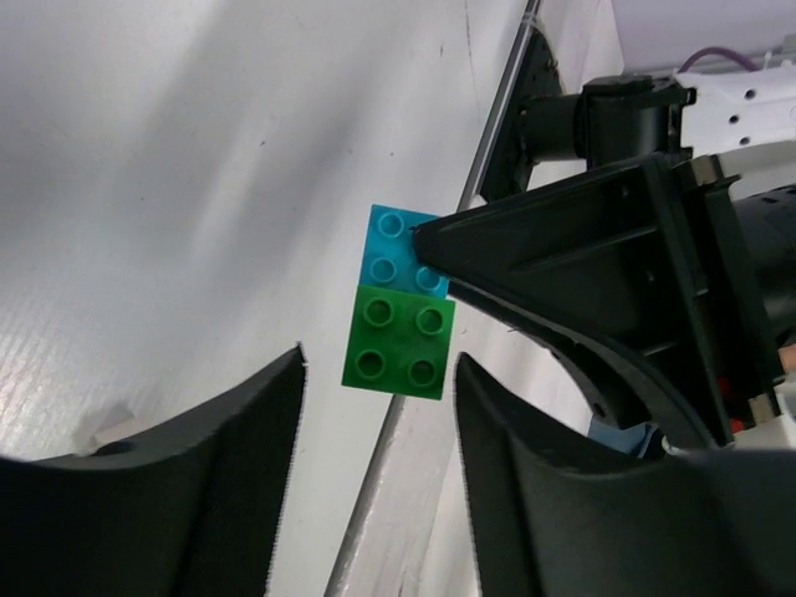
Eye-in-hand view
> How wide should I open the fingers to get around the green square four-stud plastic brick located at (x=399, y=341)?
about 0.031 m
